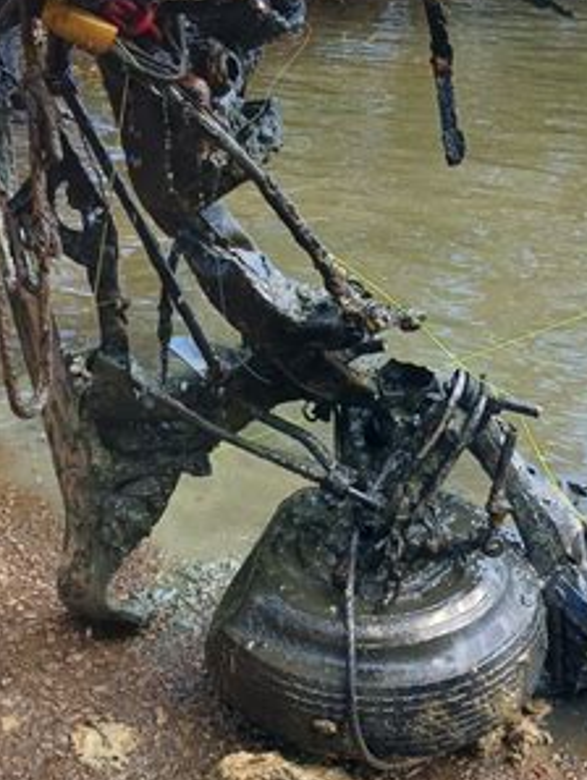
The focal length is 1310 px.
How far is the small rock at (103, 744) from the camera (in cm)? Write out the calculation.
Edges: (70, 743), (137, 743)
True size ~ 18.0 cm
Size in pixels = 137 - 70 = 67 px
Distance = focal length * true size / size in pixels = 1310 * 18.0 / 67 = 351.9 cm
